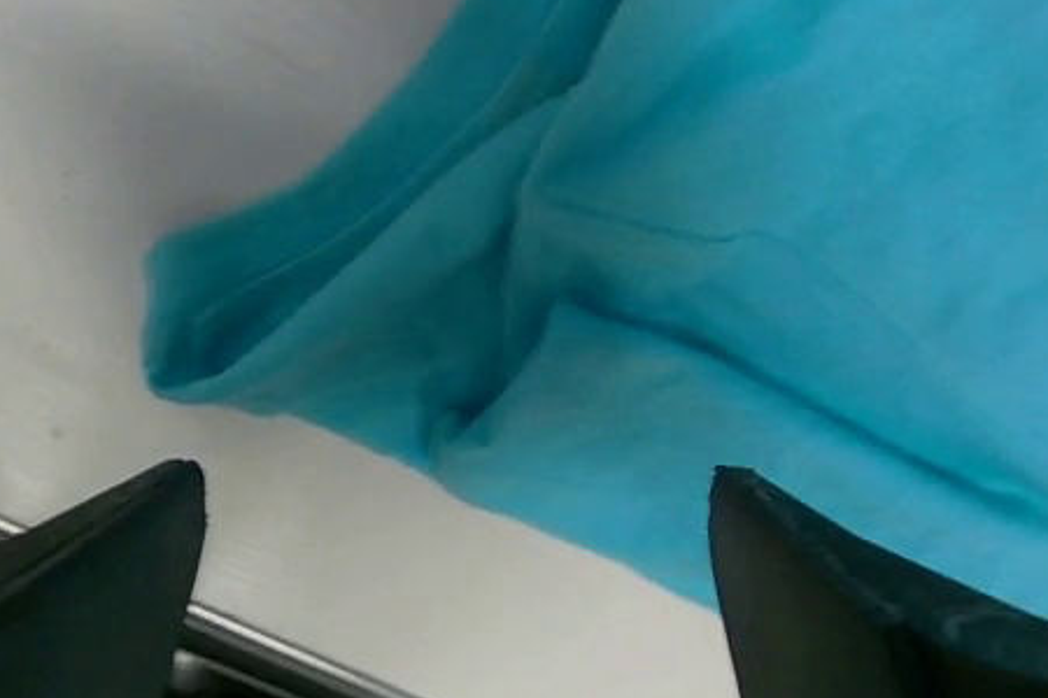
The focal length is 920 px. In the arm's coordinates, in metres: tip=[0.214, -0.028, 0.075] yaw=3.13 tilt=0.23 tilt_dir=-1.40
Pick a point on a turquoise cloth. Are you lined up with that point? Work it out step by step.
Turquoise cloth: at (811, 157)
Where the gripper would land: (474, 284)
Offset right in the picture ≈ 0.066 m
Offset up in the picture ≈ 0.031 m
Picture right, in the arm's axes = (cos(yaw), sin(yaw)) = (cos(3.13), sin(3.13)) = (-1.000, 0.012)
Picture up, in the arm's axes = (-sin(yaw), cos(yaw)) = (-0.012, -1.000)
Move = offset right × picture right + offset up × picture up = 0.066 × (-1.000, 0.012) + 0.031 × (-0.012, -1.000) = (-0.066, -0.030) m
Target = tip + move = (0.214, -0.028) + (-0.066, -0.030) = (0.148, -0.058) m
Distance to move = √((-0.066)² + (-0.030)²) = 0.072 m
Lined up (within 0.02 m)? 0.072 ≥ 0.02, so no
